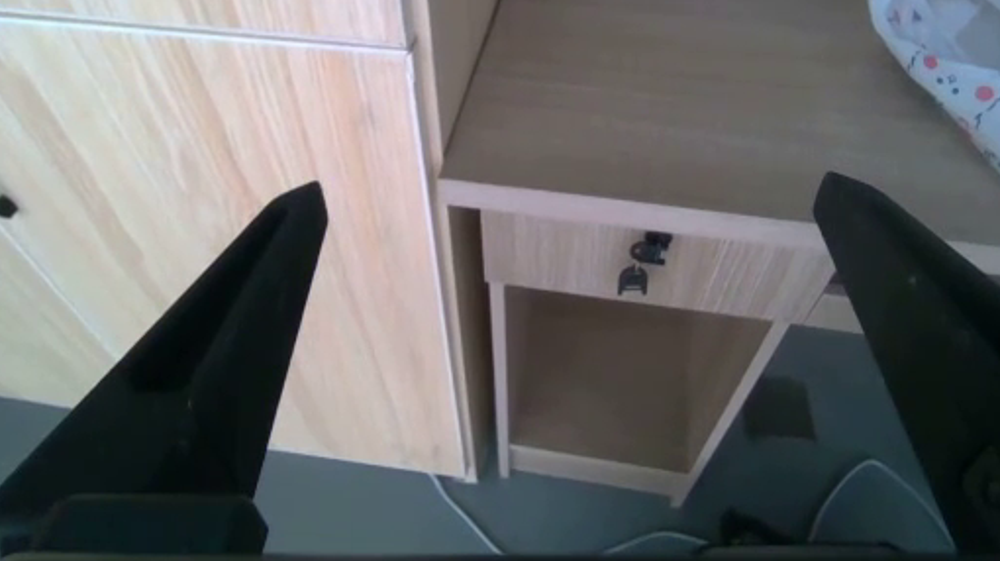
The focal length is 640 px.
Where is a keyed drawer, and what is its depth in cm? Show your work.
Location: (753, 281)
Opposite edges: (485, 244), (823, 289)
Apparent span = sqrt((823 - 485)^2 + (289 - 244)^2) = 341 px
Actual span: about 29.2 cm
Distance from the camera = focal length * actual span / apparent span = 640 * 29.2 / 341 = 54.8 cm
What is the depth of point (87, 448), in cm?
7.3
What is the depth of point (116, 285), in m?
0.701
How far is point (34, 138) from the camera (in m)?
0.533
